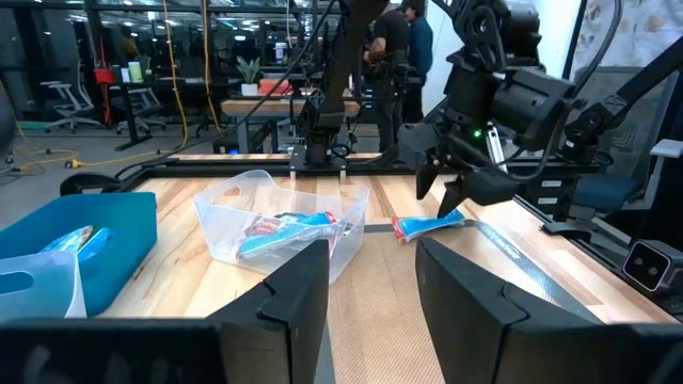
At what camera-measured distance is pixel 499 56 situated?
360 millimetres

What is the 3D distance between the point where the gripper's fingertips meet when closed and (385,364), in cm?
22.3

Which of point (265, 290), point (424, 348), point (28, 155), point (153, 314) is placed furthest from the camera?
point (28, 155)

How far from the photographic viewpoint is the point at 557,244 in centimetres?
48.3

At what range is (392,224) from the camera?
0.541 m

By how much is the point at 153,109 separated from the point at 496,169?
165.04 inches

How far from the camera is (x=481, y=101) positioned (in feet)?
1.319

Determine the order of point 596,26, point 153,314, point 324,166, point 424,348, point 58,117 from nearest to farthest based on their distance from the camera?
point 424,348
point 153,314
point 324,166
point 596,26
point 58,117

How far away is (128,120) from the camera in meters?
3.707

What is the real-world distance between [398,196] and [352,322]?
1.127ft

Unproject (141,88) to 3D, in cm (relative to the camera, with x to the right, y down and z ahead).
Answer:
(-212.0, -112.4, 358.0)

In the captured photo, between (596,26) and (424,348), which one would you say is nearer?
(424,348)

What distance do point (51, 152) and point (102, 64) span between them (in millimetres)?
1088

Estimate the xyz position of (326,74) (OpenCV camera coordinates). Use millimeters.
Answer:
(-34, -225, 640)

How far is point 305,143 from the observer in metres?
0.768

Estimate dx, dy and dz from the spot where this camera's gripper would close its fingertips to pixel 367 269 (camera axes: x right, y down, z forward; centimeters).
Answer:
(1.9, 7.2, 31.6)

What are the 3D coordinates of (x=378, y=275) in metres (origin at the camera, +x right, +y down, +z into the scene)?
(0.041, 0.096, 0.414)

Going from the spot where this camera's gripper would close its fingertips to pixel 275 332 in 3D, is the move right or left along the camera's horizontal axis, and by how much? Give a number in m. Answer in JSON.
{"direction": "left", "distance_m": 0.021}

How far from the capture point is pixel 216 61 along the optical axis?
3785 mm

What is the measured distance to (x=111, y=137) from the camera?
4.190m

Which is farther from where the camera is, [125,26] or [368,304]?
[125,26]

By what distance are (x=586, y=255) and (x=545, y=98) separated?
24.4cm

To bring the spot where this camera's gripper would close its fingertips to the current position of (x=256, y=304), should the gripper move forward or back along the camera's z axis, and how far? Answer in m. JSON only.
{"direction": "back", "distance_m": 0.045}

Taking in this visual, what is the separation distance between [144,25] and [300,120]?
391.7cm

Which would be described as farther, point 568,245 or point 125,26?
point 125,26

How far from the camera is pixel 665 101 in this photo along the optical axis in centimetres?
178.2

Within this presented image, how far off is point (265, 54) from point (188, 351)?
13.634 feet
